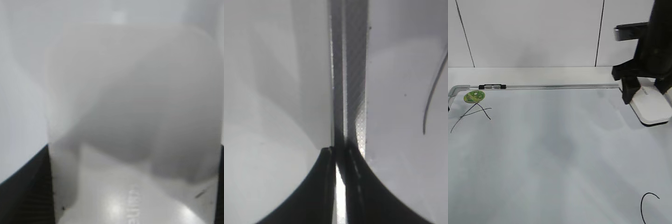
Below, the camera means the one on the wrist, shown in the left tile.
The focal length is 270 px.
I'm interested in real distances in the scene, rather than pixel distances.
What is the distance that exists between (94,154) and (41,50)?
0.436 ft

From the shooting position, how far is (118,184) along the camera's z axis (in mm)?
100

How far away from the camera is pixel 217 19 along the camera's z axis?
0.633 ft

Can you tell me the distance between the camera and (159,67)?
92 mm

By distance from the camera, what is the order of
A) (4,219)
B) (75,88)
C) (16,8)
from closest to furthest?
(4,219) < (75,88) < (16,8)

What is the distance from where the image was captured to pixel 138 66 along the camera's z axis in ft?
0.302

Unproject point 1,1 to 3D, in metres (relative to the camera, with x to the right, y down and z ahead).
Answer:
(-0.077, -0.078, 0.199)

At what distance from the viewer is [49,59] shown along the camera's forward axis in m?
0.210

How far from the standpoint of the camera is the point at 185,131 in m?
0.095

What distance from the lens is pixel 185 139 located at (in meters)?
0.095

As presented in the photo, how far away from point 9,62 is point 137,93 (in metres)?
0.149

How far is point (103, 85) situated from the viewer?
0.308 feet

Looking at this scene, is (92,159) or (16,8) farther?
(16,8)

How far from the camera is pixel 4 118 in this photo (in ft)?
0.743

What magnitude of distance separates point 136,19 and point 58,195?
0.139 metres

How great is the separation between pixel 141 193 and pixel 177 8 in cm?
14.4

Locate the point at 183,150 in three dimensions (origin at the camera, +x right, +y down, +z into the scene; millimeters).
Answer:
(25, 13, 96)

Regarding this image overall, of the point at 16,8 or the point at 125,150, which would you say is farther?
the point at 16,8

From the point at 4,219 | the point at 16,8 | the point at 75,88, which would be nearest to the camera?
the point at 4,219

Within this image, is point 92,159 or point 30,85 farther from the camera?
point 30,85

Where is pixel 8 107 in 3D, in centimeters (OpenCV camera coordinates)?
(-8.0, -0.4, 22.4)

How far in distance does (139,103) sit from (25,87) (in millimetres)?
146

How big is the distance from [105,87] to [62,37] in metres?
0.124
